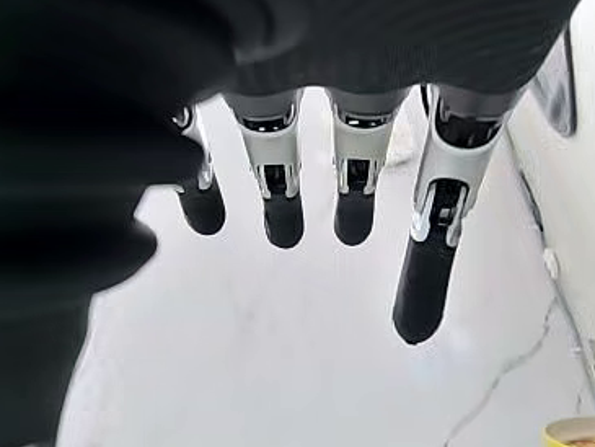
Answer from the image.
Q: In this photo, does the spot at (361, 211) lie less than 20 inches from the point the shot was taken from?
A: Yes
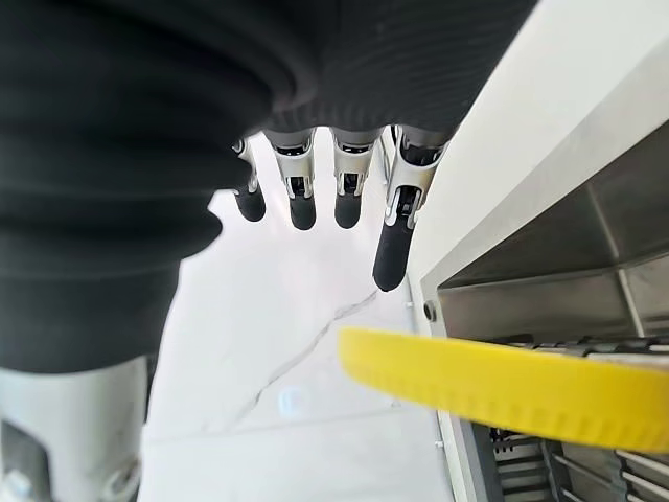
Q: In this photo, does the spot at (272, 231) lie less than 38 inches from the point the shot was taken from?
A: Yes
